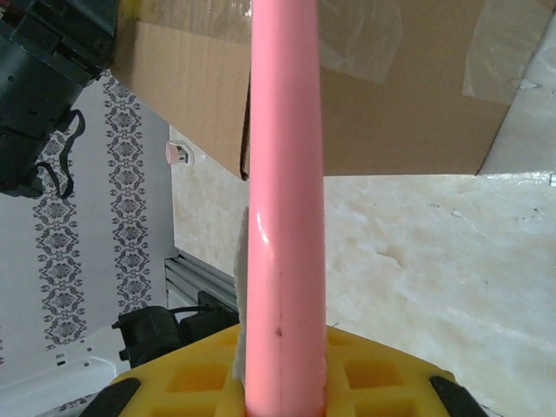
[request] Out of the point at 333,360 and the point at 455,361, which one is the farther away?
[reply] the point at 455,361
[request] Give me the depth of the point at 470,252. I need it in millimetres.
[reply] ~213 millimetres
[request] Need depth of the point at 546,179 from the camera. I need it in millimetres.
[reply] ~178 millimetres
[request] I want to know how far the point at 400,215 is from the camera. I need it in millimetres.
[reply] ~255 millimetres
